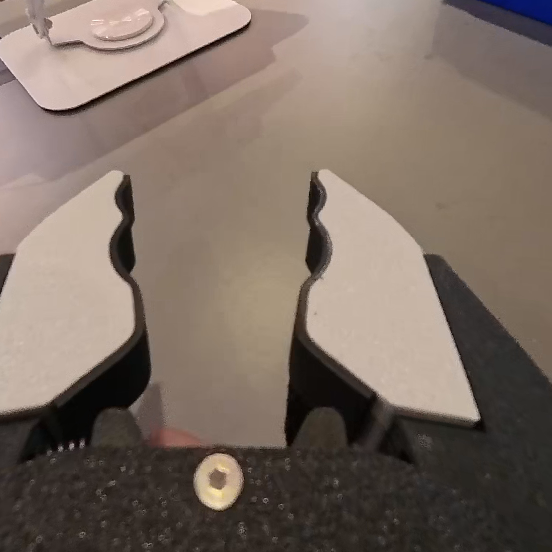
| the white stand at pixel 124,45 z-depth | 32.3cm |
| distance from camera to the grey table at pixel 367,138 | 27.9cm |
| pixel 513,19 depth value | 35.5cm |
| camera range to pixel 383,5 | 37.0cm |
